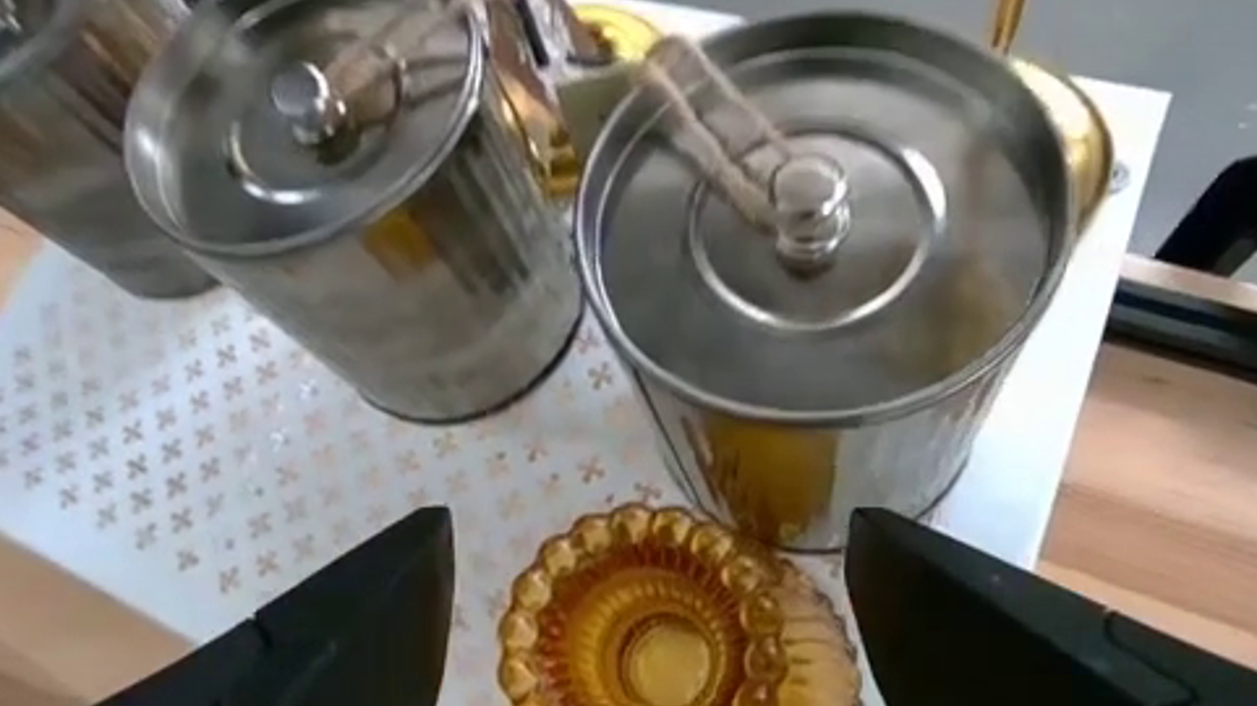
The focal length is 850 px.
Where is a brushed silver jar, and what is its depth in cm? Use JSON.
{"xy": [821, 330], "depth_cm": 12.9}
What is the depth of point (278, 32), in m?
0.17
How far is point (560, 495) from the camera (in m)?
0.21
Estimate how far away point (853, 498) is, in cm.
15.6
